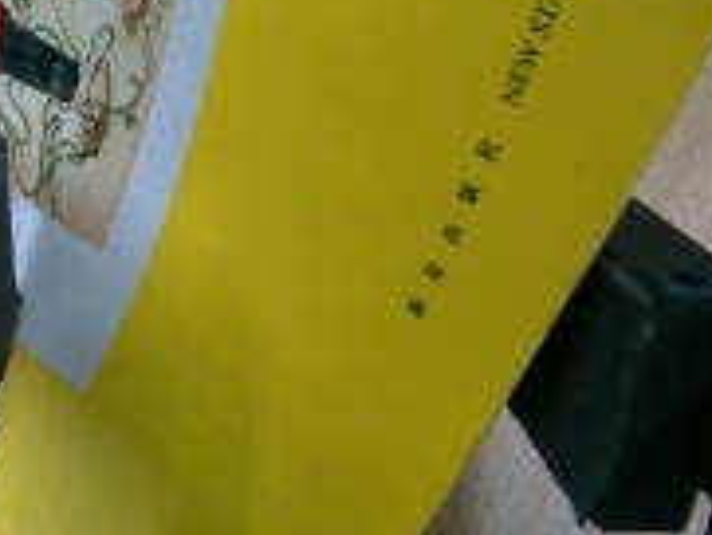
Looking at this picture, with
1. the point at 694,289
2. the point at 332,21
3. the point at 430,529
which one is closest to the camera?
the point at 694,289

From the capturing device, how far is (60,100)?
10.8 centimetres

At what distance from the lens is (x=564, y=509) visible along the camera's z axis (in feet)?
0.40

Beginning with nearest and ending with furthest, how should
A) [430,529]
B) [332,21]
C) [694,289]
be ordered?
[694,289], [332,21], [430,529]

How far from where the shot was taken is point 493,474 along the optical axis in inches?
4.81

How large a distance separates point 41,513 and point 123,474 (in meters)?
0.01

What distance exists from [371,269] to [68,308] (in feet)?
0.14

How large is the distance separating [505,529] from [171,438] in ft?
0.15

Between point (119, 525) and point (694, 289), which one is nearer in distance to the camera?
point (694, 289)

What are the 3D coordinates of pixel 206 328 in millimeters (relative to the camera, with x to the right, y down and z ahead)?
(-18, 7, 104)

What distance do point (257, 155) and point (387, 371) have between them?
0.094 feet

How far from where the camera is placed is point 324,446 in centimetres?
9.9

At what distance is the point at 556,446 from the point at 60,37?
0.252 ft

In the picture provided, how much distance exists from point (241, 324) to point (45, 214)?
32mm

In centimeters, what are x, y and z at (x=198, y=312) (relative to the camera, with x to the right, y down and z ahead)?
(-1.9, 0.6, 10.4)

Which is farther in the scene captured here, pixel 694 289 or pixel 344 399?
pixel 344 399

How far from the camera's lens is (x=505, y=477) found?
0.12 metres

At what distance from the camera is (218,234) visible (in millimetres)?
102

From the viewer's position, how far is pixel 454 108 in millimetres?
91

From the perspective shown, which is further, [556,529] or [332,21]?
[556,529]

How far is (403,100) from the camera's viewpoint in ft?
0.30

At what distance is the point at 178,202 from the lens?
10.4 cm

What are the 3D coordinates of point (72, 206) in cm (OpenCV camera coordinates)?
(-3.8, -0.8, 10.9)
